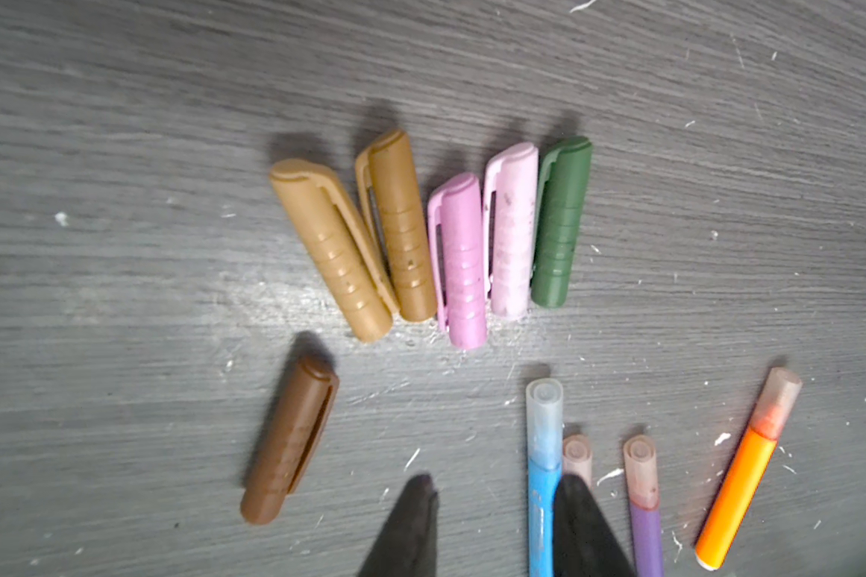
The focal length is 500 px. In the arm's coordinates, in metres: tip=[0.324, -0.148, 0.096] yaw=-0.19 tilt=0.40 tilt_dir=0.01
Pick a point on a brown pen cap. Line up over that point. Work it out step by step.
Brown pen cap: pixel (306, 399)
Going straight down, the gripper lands at: (394, 307)
Offset right in the image ≈ -0.030 m
Offset up in the image ≈ -0.025 m
Image right, in the arm's axes = (cos(yaw), sin(yaw)) = (cos(-0.19), sin(-0.19)) = (0.982, -0.189)
Image up, in the arm's axes = (-sin(yaw), cos(yaw)) = (0.189, 0.982)
Move = offset right · image right + offset up · image up = -0.030 · (0.982, -0.189) + (-0.025) · (0.189, 0.982) = (-0.034, -0.019) m
New position = tip + move = (0.324, -0.148) + (-0.034, -0.019) = (0.290, -0.167) m
Length of the move = √((-0.034)² + (-0.019)²) = 0.039 m
Lined up already (within 0.02 m)? 0.039 ≥ 0.02, so no
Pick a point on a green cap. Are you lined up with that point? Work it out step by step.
Green cap: pixel (565, 172)
Going straight down, the gripper lands at: (394, 307)
Offset right in the image ≈ 0.059 m
Offset up in the image ≈ 0.035 m
Image right, in the arm's axes = (cos(yaw), sin(yaw)) = (cos(-0.19), sin(-0.19)) = (0.982, -0.189)
Image up, in the arm's axes = (-sin(yaw), cos(yaw)) = (0.189, 0.982)
Move = offset right · image right + offset up · image up = 0.059 · (0.982, -0.189) + 0.035 · (0.189, 0.982) = (0.065, 0.023) m
New position = tip + move = (0.324, -0.148) + (0.065, 0.023) = (0.389, -0.125) m
Length of the move = √(0.065² + 0.023²) = 0.069 m
Lined up (within 0.02 m)? 0.069 ≥ 0.02, so no
